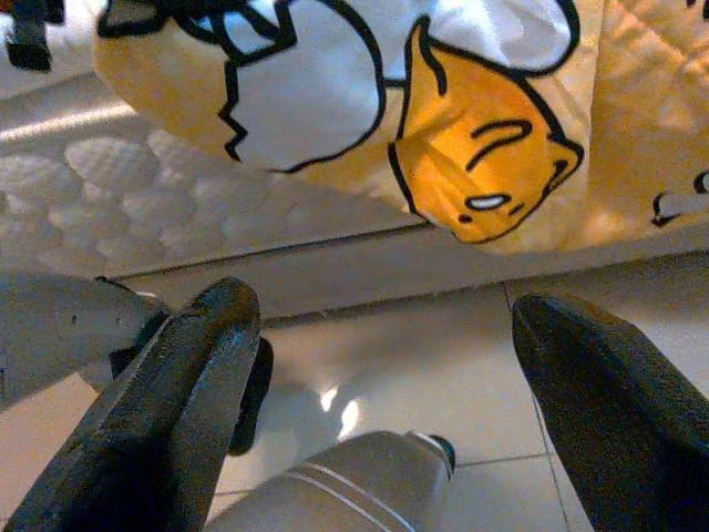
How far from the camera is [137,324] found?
1.278 ft

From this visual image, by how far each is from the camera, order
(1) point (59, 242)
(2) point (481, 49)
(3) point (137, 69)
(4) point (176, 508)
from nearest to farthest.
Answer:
(4) point (176, 508) → (3) point (137, 69) → (2) point (481, 49) → (1) point (59, 242)

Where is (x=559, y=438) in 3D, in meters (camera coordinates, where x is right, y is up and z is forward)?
(0.040, -0.034, 0.086)

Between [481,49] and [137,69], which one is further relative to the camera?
[481,49]

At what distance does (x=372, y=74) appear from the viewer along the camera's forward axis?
25.0 centimetres

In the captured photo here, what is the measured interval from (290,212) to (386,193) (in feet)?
0.42

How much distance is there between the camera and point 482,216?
33.3 centimetres

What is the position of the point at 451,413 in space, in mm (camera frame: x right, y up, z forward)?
(137, -212, 626)

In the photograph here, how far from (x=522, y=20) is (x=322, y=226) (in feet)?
0.87

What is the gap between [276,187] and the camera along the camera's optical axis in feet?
1.28

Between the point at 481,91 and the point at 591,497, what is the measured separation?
0.24 metres

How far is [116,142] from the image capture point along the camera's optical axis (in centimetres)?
32.3

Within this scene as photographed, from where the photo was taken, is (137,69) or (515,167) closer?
(137,69)

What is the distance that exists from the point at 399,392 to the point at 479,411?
0.371 ft

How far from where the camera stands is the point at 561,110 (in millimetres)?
274

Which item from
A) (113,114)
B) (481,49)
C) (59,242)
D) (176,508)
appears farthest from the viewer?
(59,242)

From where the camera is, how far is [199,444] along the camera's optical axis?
0.07 metres

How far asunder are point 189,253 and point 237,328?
16.54 inches

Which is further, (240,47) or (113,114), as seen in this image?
(113,114)

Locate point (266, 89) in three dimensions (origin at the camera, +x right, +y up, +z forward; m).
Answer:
(-0.045, 0.090, 0.235)

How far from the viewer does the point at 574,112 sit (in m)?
0.28

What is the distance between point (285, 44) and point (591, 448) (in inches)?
8.36

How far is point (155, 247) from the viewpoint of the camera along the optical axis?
18.08 inches
